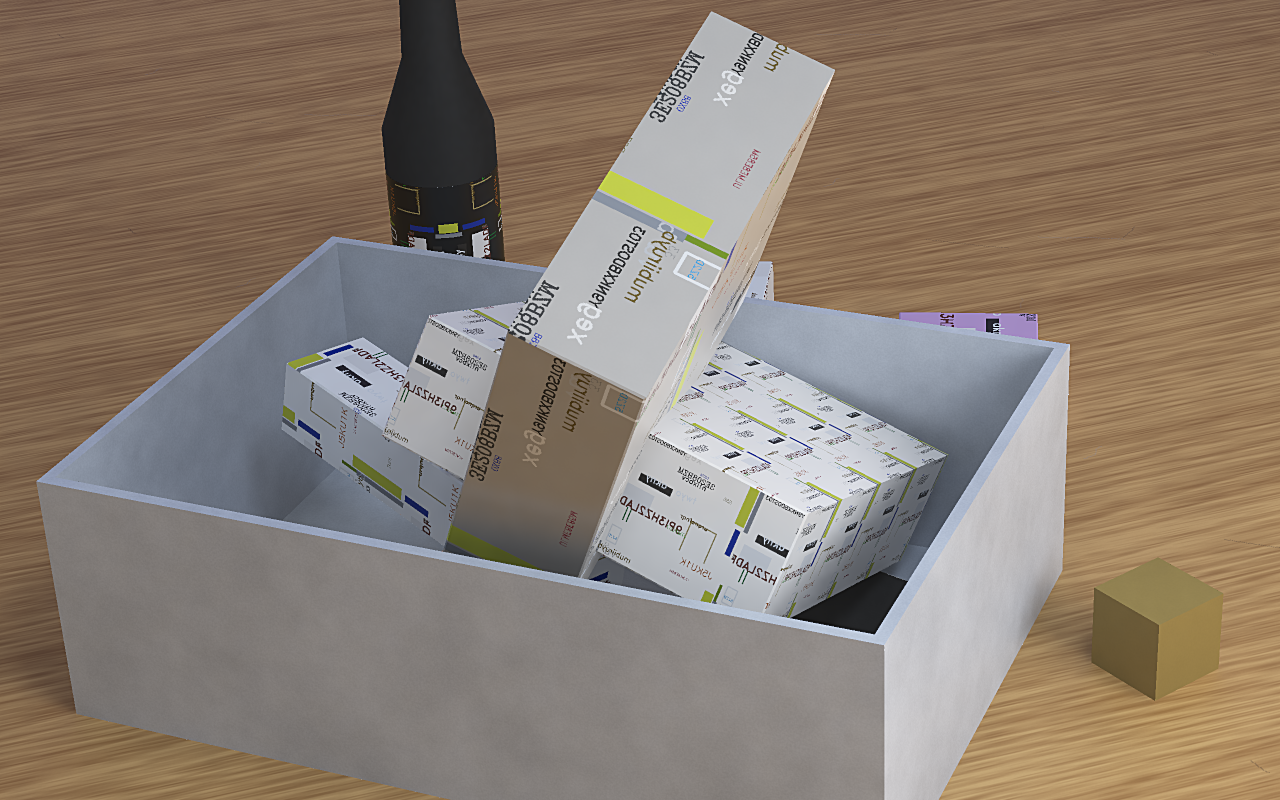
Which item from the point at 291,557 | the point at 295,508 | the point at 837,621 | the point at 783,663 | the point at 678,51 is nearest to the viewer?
the point at 783,663

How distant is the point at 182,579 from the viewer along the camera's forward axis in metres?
1.149

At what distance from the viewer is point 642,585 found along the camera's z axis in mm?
1282

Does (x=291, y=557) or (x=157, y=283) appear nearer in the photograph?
(x=291, y=557)

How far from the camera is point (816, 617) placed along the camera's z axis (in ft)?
4.054

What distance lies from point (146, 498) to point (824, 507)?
0.938 feet

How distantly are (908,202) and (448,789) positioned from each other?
0.640 meters

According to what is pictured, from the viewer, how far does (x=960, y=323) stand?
1.453 meters

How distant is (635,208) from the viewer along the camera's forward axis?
1.057m

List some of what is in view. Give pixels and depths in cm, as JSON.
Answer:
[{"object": "cube", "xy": [1156, 628], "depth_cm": 116.9}]

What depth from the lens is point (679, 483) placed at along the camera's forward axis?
1088 millimetres

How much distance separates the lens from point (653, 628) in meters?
1.058

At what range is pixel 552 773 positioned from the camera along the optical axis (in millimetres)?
1115

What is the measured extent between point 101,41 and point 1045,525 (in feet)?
3.245

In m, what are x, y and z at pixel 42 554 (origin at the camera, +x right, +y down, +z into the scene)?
(-0.294, 0.076, 1.337)

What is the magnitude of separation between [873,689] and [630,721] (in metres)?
0.110

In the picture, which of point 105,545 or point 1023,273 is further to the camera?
point 1023,273

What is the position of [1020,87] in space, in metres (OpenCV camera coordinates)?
(0.255, -0.209, 1.817)
